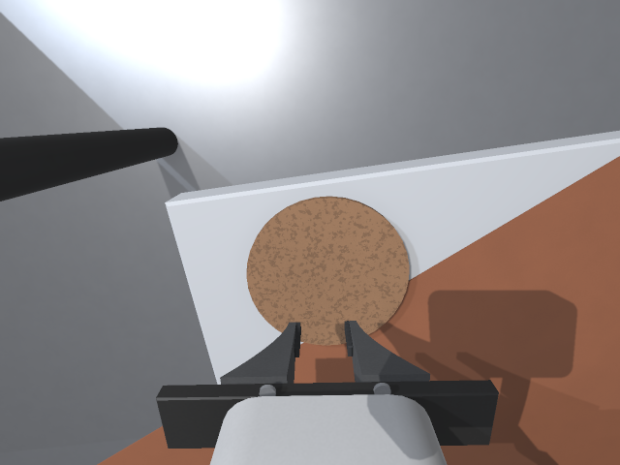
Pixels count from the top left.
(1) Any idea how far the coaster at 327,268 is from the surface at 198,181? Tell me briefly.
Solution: About 1025 mm apart.
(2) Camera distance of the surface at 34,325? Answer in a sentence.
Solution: It's about 1304 mm away.
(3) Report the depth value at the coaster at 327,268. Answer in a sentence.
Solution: Its depth is about 190 mm.
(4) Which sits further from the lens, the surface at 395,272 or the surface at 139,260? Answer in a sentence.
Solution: The surface at 139,260 is deeper.
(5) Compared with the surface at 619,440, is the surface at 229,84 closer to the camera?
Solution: no
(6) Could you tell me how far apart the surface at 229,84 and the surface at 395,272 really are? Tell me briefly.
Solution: Looks like 1004 mm.
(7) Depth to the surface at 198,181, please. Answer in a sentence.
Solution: Its depth is about 1121 mm.
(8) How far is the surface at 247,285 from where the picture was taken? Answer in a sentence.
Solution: Its depth is about 199 mm.
